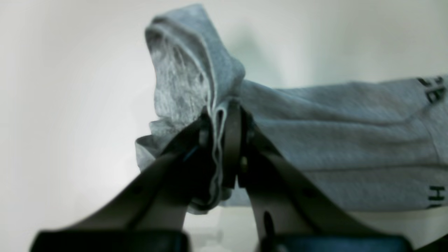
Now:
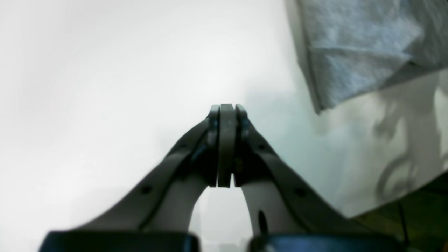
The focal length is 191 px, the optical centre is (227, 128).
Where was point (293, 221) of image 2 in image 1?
on the gripper
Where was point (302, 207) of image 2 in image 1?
on the gripper
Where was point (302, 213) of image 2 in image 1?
on the gripper
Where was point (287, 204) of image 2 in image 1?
on the gripper
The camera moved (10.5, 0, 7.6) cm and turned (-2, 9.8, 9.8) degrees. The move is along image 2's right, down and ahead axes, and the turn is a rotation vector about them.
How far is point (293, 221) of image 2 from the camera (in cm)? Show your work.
Match in image 1: it moves with the camera, so can't triangulate
Depth by eye ≈ 5.5 cm
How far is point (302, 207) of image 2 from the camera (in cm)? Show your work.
Match in image 1: it moves with the camera, so can't triangulate
Depth by eye ≈ 5.7 cm
